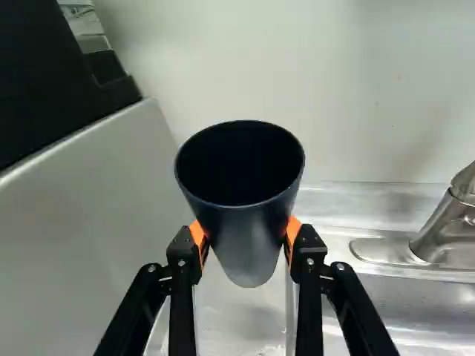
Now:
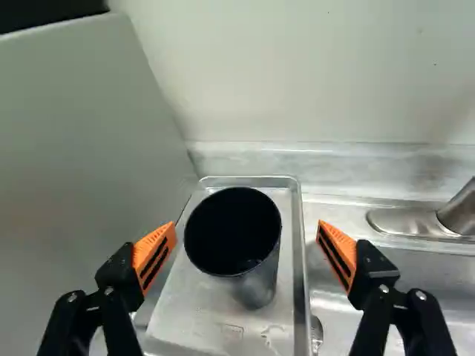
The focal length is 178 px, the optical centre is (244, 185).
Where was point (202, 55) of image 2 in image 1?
[210, 117]
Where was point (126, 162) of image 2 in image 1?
[151, 207]
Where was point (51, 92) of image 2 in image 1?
[106, 167]
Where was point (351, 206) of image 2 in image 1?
[337, 236]
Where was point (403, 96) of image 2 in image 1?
[371, 148]
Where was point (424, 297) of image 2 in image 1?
on the gripper
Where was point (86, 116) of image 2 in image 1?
[127, 179]
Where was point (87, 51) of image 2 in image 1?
[129, 132]
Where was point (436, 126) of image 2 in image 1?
[402, 170]
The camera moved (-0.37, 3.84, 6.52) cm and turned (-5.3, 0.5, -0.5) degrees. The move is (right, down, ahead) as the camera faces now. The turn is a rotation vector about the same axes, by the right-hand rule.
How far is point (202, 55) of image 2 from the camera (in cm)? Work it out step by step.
In image 1: (210, 117)
Lens distortion: small
Corrected for the turn = (210, 117) rotated by (5.3, -0.5, 0.5) degrees = (208, 97)
Shift in y = 97 - 55 = 42 px
Pixels from centre = 97 - 185 = -88 px
Depth = (focal length · move down - pixels from centre · move ahead) / shift = (178 · 3.84 - (-88) · 6.52) / 42 = (683.52 - (-573.76)) / 42 = 1257.28 / 42 = 29.9 cm
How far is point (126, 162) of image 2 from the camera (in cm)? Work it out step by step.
In image 1: (151, 207)
Lens distortion: small
Corrected for the turn = (151, 207) rotated by (5.3, -0.5, 0.5) degrees = (150, 190)
Shift in y = 190 - 162 = 28 px
Pixels from centre = 190 - 185 = 5 px
Depth = (focal length · move down - pixels from centre · move ahead) / shift = (178 · 3.84 - 5 · 6.52) / 28 = (683.52 - 32.6) / 28 = 650.92 / 28 = 23.2 cm
